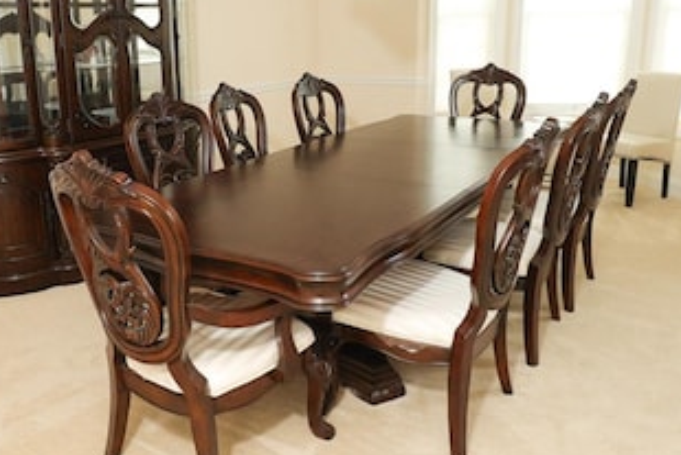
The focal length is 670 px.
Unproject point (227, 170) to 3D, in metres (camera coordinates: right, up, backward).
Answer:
(-0.46, 0.23, -2.65)

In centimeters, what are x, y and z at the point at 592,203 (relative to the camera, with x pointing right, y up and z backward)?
(115, 12, -320)

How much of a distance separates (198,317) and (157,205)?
0.41 meters

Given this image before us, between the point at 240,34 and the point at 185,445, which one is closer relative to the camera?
the point at 185,445

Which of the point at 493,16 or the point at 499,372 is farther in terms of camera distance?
the point at 493,16

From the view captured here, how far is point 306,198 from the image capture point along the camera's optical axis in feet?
7.30

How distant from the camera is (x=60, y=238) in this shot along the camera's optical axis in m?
3.45

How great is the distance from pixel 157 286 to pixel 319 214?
579 mm

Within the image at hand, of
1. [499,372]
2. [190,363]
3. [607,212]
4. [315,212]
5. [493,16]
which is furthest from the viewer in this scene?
[493,16]

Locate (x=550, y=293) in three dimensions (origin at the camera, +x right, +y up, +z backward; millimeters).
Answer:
(931, -292, -3129)

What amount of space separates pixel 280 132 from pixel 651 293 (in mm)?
3230

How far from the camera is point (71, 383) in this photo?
99.8 inches

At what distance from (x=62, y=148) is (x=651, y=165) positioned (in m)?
4.45

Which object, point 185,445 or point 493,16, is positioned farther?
point 493,16

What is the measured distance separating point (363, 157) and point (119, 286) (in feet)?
4.72

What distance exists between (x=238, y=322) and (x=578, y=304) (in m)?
2.10

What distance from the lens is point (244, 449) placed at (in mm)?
2186

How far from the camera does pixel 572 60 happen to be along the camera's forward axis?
574cm

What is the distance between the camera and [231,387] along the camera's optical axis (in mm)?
1828

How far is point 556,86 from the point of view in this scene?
5.87 metres

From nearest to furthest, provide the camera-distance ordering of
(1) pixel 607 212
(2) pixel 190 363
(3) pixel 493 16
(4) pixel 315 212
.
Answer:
1. (2) pixel 190 363
2. (4) pixel 315 212
3. (1) pixel 607 212
4. (3) pixel 493 16

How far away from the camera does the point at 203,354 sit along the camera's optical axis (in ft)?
6.07

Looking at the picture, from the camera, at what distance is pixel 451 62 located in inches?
233
